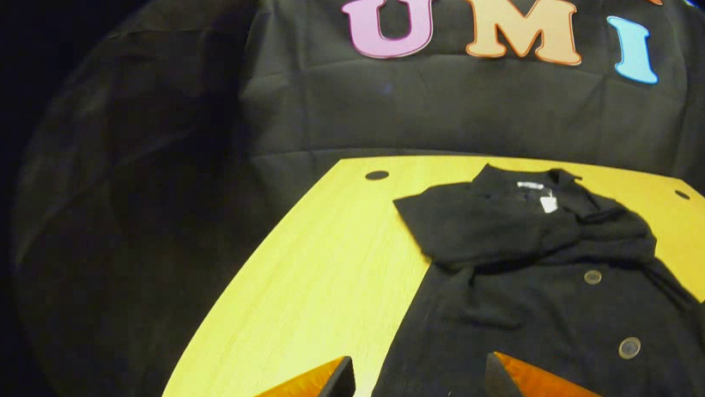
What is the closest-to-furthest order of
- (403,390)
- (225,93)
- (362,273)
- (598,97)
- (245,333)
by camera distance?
(403,390) < (245,333) < (362,273) < (598,97) < (225,93)

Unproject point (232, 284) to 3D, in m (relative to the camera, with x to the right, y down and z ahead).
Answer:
(-0.174, 0.124, 0.337)

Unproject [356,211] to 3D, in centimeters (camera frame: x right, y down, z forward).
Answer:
(0.7, 2.6, 46.7)

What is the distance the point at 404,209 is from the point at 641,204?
50.9 centimetres

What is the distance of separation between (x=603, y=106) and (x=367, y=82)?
741mm

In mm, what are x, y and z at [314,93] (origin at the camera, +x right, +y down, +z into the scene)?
(-150, -422, 893)

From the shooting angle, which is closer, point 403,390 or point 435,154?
point 403,390

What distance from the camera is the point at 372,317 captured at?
0.807ft

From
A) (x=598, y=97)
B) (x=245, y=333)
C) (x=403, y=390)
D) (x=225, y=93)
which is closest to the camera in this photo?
(x=403, y=390)

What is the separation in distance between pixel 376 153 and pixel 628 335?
86.3 centimetres

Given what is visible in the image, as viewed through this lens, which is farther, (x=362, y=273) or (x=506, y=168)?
(x=506, y=168)

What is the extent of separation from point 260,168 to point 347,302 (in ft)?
2.94

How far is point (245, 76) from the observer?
891mm

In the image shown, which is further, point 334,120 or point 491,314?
point 334,120

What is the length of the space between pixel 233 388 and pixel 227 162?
0.86m

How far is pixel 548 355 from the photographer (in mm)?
144

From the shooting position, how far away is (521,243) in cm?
25.0

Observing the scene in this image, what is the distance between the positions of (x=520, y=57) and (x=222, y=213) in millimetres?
1063

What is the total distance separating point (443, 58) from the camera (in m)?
0.69

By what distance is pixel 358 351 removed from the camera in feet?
0.69

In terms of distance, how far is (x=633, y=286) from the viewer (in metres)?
0.16

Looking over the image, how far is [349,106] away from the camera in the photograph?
2.858 feet

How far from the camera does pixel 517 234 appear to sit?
26.3cm
